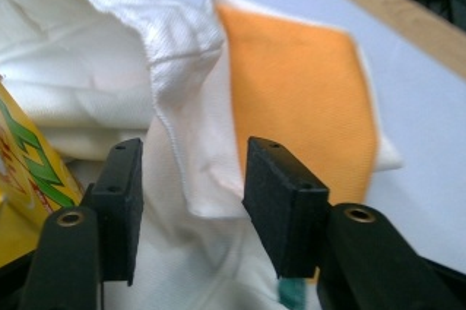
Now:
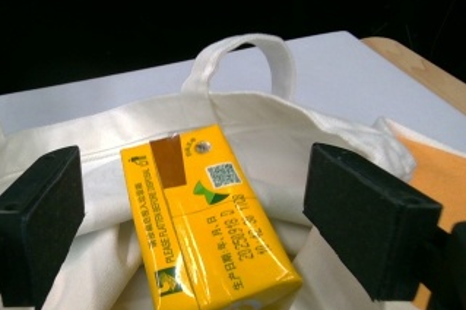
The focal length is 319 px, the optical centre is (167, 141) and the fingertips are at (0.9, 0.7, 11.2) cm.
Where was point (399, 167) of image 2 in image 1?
[187, 43]
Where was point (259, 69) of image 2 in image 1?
out of view
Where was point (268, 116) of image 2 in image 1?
[74, 6]
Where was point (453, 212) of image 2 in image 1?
[282, 84]
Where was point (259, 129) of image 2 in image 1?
[82, 27]
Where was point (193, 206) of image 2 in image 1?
out of view
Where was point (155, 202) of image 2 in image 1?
out of view
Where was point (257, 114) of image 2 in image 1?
[64, 7]
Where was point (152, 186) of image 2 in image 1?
out of view
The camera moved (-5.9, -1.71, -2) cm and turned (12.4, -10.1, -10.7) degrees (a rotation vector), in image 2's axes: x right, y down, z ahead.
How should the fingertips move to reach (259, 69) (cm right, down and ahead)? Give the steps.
Same point in image 1: out of view, so can't triangulate
Estimated depth ≈ 34.1 cm
Right of the camera = (x − centre x) × depth / focal length = (259 − 167) × 34.1 / 319 = 9.8 cm
Down from the camera = (y − centre y) × depth / focal length = (69 − 141) × 34.1 / 319 = -7.7 cm
From the fingertips = (right, down, depth) − fingertips = (9.8, -7.7, 34.1) − (0.9, 0.7, 11.2) = (8.9, -8.4, 22.9) cm
Would closing now pinch that exact spot? no
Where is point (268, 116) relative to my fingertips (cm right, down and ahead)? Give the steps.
Same point in image 1: (74, 6)
Lens distortion: small
Corrected for the turn = (74, 6) rotated by (-12.4, 10.1, 10.7) degrees = (154, 76)
Parallax in x = 154 − 268 = -114 px
Pixels from centre = 154 − 167 = -13 px
Depth = (focal length × move right − pixels from centre × move ahead) / parallax = (319 × (-5.9) − (-13) × (-2)) / (-114) = (-1882.1 − 26) / (-114) = -1908.1 / (-114) = 16.7 cm
Right of the camera = (x − centre x) × depth / focal length = (268 − 167) × 16.7 / 319 = 5.3 cm
Down from the camera = (y − centre y) × depth / focal length = (116 − 141) × 16.7 / 319 = -1.3 cm
From the fingertips = (right, down, depth) − fingertips = (5.3, -1.3, 16.7) − (0.9, 0.7, 11.2) = (4.4, -2.0, 5.5) cm
Would closing now pinch that exact spot? no
